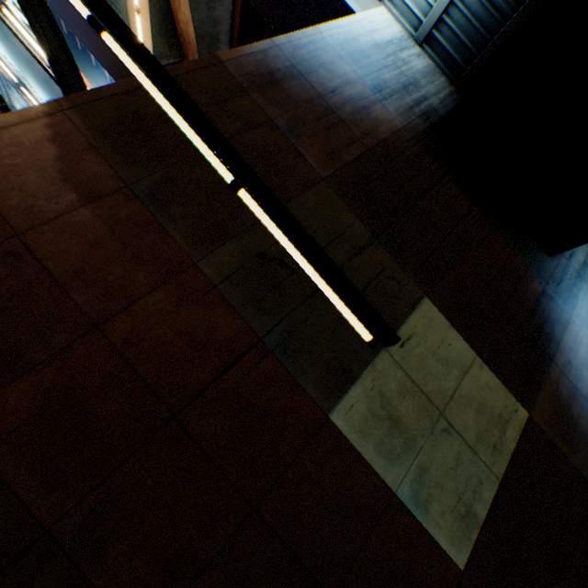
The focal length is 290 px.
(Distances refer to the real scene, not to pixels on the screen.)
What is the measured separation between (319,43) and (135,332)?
7.57 meters

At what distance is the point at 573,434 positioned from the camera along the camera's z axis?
19.4ft

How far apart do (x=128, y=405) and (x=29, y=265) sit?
7.02 ft

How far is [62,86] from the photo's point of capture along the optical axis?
5.71m

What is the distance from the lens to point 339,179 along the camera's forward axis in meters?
5.84

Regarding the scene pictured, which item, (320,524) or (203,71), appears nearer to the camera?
(320,524)

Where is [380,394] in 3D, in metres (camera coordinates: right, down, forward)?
(1.40, 1.62, 4.73)

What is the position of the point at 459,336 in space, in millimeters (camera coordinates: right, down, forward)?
(3193, 822, 5660)

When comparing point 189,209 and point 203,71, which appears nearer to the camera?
point 189,209

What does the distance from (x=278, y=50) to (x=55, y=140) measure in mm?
4869

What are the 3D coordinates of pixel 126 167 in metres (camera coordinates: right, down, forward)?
(-2.54, -1.91, 4.45)

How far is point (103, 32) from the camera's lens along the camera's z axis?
309cm

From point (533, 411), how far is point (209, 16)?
16416 millimetres

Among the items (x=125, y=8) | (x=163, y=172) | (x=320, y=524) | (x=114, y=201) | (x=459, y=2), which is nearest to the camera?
(x=320, y=524)

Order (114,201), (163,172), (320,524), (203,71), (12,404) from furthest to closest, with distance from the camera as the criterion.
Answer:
(203,71) > (163,172) > (114,201) > (320,524) > (12,404)

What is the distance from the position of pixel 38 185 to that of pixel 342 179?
487cm

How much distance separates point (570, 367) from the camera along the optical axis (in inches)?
254

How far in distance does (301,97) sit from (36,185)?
197 inches

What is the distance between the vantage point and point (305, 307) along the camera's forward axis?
4.75 m

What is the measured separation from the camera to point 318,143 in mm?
5934

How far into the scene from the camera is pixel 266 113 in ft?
18.7

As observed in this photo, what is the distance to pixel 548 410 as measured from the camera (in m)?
5.87

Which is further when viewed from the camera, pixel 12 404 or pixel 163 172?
pixel 163 172
